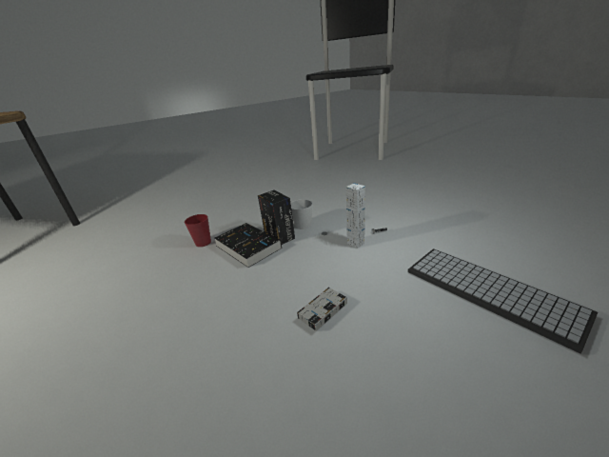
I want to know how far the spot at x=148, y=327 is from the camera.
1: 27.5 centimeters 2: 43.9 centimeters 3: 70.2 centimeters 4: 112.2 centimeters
3
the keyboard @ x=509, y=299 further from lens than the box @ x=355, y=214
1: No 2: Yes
1
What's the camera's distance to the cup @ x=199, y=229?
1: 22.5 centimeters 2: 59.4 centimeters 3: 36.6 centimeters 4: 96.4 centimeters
4
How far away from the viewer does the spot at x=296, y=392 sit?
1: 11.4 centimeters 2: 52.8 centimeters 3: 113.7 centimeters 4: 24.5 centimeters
2
